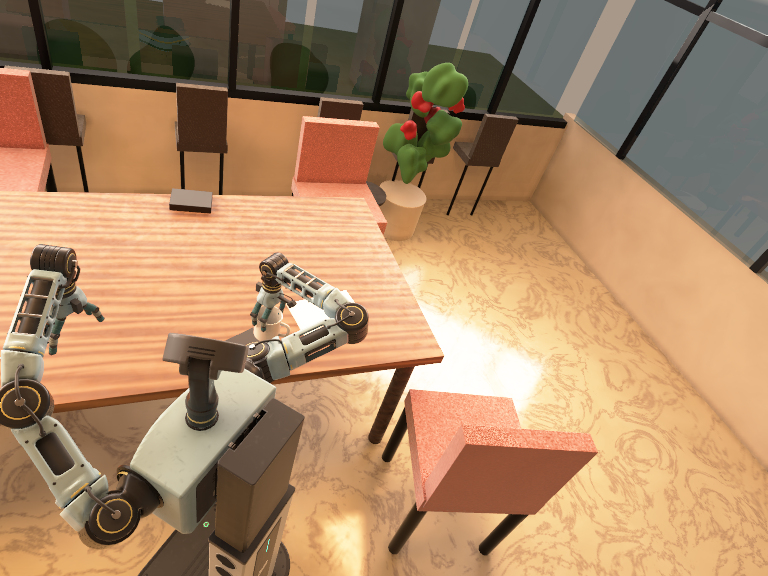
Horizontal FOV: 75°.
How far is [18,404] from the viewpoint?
91.3cm

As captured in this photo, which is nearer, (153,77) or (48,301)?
(48,301)

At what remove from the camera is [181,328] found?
1803mm

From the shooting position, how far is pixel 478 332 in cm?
327.1

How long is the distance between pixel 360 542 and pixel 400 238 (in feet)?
7.311

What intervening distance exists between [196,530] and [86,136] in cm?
252.8

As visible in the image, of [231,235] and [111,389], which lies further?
[231,235]

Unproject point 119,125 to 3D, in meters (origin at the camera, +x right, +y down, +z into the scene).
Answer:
(-1.656, -1.017, 3.111)

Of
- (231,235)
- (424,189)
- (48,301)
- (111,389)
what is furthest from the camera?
(424,189)

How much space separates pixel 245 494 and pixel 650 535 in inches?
92.79

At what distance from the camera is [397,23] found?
3223mm

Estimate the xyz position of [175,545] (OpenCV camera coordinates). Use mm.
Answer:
(-728, 899, 1735)

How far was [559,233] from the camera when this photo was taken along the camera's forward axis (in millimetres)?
4463

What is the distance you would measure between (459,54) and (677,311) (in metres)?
5.761

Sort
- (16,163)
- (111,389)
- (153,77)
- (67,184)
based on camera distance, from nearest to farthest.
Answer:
1. (111,389)
2. (16,163)
3. (153,77)
4. (67,184)

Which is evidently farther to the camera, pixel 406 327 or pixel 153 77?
pixel 153 77

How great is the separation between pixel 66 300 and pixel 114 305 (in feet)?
2.439

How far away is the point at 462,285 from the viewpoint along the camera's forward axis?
11.792 ft

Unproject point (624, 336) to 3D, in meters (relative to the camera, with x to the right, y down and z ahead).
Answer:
(1.750, 0.353, 3.616)

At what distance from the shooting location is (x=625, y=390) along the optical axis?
3.206m

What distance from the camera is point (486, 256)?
393.9 centimetres

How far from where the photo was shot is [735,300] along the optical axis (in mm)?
3103

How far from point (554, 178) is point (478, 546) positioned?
3.303 meters
